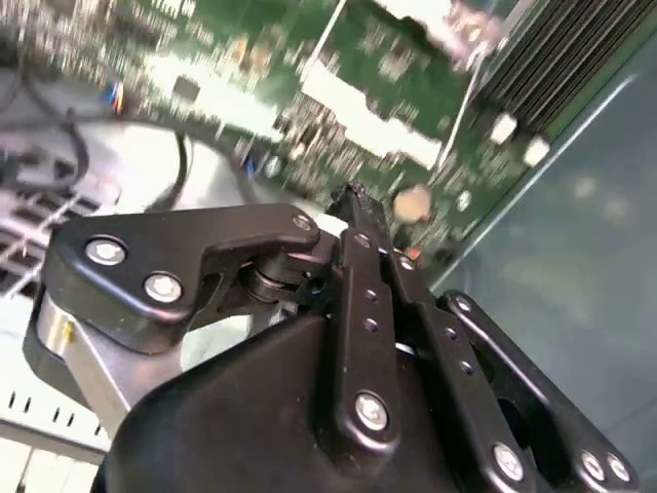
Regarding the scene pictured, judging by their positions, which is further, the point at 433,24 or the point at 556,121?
the point at 556,121

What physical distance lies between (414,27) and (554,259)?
120 millimetres

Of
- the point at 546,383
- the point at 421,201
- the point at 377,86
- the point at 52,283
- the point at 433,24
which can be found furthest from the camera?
the point at 421,201

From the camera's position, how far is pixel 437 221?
0.757ft

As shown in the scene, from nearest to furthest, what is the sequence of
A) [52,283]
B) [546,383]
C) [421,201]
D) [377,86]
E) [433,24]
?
1. [52,283]
2. [546,383]
3. [433,24]
4. [377,86]
5. [421,201]

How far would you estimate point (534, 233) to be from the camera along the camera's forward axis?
20.0 centimetres

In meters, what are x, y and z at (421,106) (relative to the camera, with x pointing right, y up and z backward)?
(0.046, 0.067, -0.197)

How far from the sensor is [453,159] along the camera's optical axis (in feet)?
0.69

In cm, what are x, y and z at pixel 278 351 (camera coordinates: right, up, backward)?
(-0.9, -2.0, -7.7)

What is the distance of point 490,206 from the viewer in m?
0.23

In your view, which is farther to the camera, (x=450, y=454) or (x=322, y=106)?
(x=322, y=106)

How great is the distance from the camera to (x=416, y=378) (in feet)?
0.29

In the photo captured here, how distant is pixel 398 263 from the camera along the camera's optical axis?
129mm

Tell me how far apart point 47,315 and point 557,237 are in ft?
0.63

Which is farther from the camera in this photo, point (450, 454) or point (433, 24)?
point (433, 24)

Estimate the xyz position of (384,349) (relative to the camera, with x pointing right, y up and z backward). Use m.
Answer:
(0.011, -0.021, -0.080)

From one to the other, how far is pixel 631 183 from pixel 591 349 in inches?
2.79

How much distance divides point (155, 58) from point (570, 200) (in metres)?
0.20

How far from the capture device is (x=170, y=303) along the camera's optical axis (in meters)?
0.07

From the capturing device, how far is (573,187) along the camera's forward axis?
0.19 meters

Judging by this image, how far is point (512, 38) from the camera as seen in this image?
0.589ft

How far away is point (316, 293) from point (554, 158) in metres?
0.16

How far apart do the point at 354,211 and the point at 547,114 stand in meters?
0.12
